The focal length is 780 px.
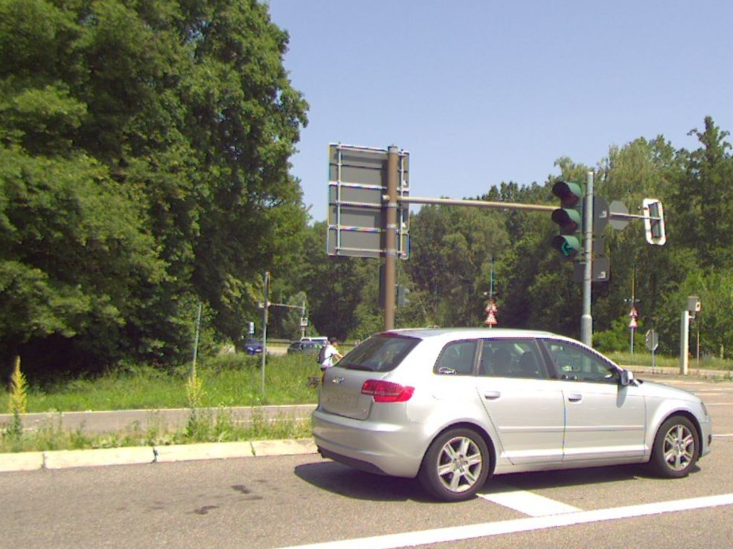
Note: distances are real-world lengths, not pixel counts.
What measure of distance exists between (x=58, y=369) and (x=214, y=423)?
20667mm

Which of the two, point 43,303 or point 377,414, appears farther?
point 43,303

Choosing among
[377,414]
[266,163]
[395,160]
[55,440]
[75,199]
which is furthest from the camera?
[266,163]

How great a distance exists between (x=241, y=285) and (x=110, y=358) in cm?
665

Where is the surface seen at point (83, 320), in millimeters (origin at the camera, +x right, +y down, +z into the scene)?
(-9028, 1455, 26038)

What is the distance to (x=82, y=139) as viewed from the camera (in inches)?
993

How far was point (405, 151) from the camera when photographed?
22198 millimetres

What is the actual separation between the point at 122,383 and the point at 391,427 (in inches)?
646

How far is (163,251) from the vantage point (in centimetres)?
2774

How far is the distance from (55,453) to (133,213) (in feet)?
57.6

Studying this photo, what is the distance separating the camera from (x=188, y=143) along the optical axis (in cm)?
2705

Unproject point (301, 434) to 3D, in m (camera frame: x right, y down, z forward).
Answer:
(-0.51, 1.23, 6.24)

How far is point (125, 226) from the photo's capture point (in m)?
22.8

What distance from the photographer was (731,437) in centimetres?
988

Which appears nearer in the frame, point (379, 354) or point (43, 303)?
point (379, 354)

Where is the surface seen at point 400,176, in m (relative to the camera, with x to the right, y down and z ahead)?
(0.98, -2.63, 22.04)

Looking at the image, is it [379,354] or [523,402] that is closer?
[379,354]

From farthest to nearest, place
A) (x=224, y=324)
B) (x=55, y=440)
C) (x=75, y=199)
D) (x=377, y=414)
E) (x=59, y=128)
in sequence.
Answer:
(x=224, y=324), (x=59, y=128), (x=75, y=199), (x=55, y=440), (x=377, y=414)

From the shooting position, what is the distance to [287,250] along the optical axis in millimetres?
37939

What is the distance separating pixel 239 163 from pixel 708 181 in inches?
2099

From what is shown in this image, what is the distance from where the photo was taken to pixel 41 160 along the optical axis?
22.3 meters

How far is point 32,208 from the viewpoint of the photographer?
2367cm

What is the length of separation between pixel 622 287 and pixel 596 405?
7296 centimetres
